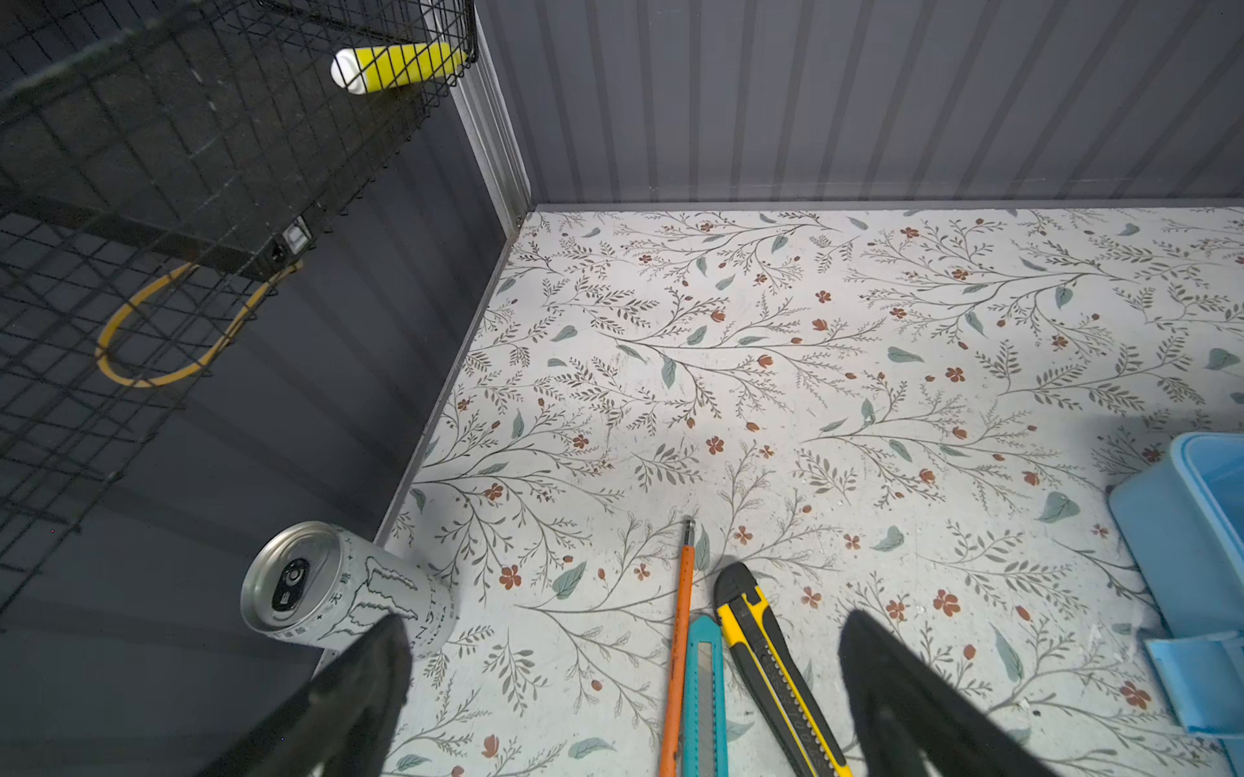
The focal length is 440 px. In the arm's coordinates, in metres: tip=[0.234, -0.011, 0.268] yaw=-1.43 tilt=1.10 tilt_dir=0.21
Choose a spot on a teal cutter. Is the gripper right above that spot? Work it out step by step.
Teal cutter: pixel (703, 700)
Going straight down, the gripper lands at: (669, 701)
Gap right in the image ≈ 0.022 m
Gap up in the image ≈ 0.001 m
Image right, in the arm's axes = (cos(yaw), sin(yaw)) = (cos(-1.43), sin(-1.43)) = (0.140, -0.990)
Image up, in the arm's axes = (-sin(yaw), cos(yaw)) = (0.990, 0.140)
Move = gap right * image right + gap up * image up = 0.022 * (0.140, -0.990) + 0.001 * (0.990, 0.140) = (0.004, -0.022) m
Target = tip + move = (0.234, -0.011) + (0.004, -0.022) = (0.238, -0.033) m
Length of the move = sqrt(0.004^2 + (-0.022)^2) = 0.022 m
Lined up (within 0.02 m)? 0.022 >= 0.02, so no
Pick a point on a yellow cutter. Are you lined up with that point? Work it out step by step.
Yellow cutter: pixel (768, 665)
Going straight down, the gripper lands at: (669, 701)
Gap right in the image ≈ 0.068 m
Gap up in the image ≈ 0.019 m
Image right, in the arm's axes = (cos(yaw), sin(yaw)) = (cos(-1.43), sin(-1.43)) = (0.140, -0.990)
Image up, in the arm's axes = (-sin(yaw), cos(yaw)) = (0.990, 0.140)
Move = gap right * image right + gap up * image up = 0.068 * (0.140, -0.990) + 0.019 * (0.990, 0.140) = (0.028, -0.065) m
Target = tip + move = (0.234, -0.011) + (0.028, -0.065) = (0.262, -0.076) m
Length of the move = sqrt(0.028^2 + (-0.065)^2) = 0.071 m
Lined up (within 0.02 m)? 0.071 >= 0.02, so no
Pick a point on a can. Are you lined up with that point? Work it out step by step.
Can: pixel (343, 589)
Going straight down, the gripper lands at: (669, 701)
Gap right in the image ≈ -0.167 m
Gap up in the image ≈ 0.044 m
Image right, in the arm's axes = (cos(yaw), sin(yaw)) = (cos(-1.43), sin(-1.43)) = (0.140, -0.990)
Image up, in the arm's axes = (-sin(yaw), cos(yaw)) = (0.990, 0.140)
Move = gap right * image right + gap up * image up = -0.167 * (0.140, -0.990) + 0.044 * (0.990, 0.140) = (0.020, 0.171) m
Target = tip + move = (0.234, -0.011) + (0.020, 0.171) = (0.254, 0.160) m
Length of the move = sqrt(0.020^2 + 0.171^2) = 0.172 m
Lined up (within 0.02 m)? 0.172 >= 0.02, so no
